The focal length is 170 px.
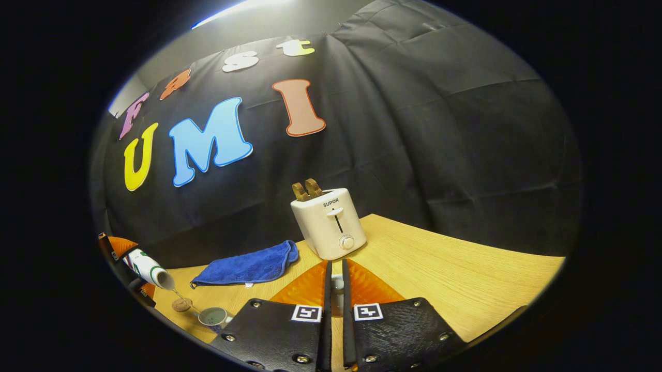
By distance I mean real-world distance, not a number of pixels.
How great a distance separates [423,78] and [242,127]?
2.304ft

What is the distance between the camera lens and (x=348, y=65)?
62.4cm

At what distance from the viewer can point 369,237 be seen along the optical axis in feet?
1.399

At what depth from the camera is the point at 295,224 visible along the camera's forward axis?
0.612m

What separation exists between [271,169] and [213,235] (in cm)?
37.8

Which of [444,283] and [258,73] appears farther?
[258,73]

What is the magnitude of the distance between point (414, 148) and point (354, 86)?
18.04 inches

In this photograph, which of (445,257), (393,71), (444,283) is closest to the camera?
(444,283)

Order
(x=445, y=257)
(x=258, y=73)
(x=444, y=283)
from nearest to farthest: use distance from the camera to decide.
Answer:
(x=444, y=283)
(x=445, y=257)
(x=258, y=73)

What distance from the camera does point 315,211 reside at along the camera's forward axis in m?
0.344

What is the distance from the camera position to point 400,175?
0.572 metres

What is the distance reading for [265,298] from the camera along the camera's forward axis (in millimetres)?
246

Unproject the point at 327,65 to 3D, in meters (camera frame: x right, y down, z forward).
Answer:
(-0.028, -0.808, 0.682)

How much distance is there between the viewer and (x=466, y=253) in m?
0.189

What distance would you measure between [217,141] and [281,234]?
489 millimetres

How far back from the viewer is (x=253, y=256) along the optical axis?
0.455 m

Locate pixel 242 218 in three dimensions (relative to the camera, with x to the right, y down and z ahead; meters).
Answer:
(-0.335, 0.118, 0.542)

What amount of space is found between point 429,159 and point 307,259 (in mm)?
496

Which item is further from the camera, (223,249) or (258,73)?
(258,73)

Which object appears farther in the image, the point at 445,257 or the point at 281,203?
the point at 281,203

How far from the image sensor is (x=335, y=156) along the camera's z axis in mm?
683

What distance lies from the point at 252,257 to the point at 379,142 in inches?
25.91

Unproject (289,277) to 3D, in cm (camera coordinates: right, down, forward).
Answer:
(-10.0, 23.3, 33.0)
